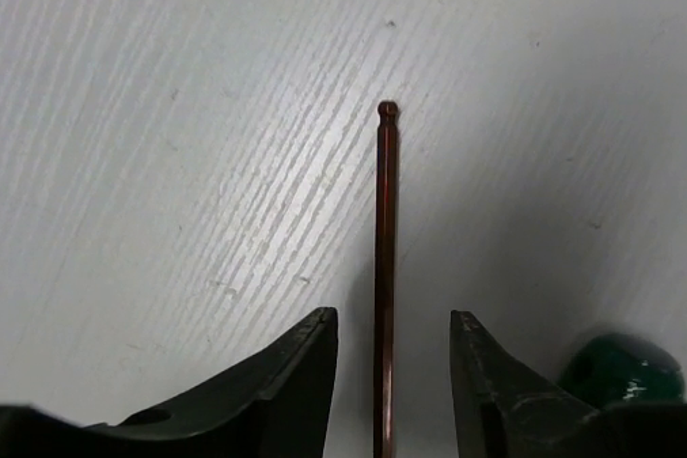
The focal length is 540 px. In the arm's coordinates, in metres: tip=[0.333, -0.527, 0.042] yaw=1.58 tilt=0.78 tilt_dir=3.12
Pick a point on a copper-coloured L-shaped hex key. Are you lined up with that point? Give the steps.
Copper-coloured L-shaped hex key: pixel (387, 231)
Where the gripper would land if lowered vertically: (392, 308)
Gap right in the image ≈ -0.002 m
Gap up in the image ≈ 0.024 m
Image right, in the arm's axes = (cos(yaw), sin(yaw)) = (cos(1.58), sin(1.58)) = (-0.009, 1.000)
Image up, in the arm's axes = (-sin(yaw), cos(yaw)) = (-1.000, -0.009)
Move = gap right × image right + gap up × image up = -0.002 × (-0.009, 1.000) + 0.024 × (-1.000, -0.009) = (-0.024, -0.002) m
Target = tip + move = (0.333, -0.527) + (-0.024, -0.002) = (0.309, -0.529) m
Distance to move = √((-0.024)² + (-0.002)²) = 0.024 m
Lined up (within 0.02 m)? 0.024 ≥ 0.02, so no
